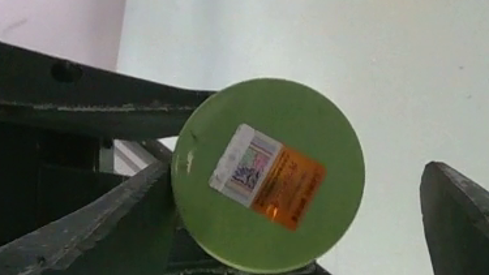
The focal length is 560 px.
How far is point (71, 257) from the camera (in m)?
0.08
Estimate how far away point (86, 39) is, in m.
0.75
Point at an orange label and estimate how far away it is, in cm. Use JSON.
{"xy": [297, 173], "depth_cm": 14.0}
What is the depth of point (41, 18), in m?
0.70
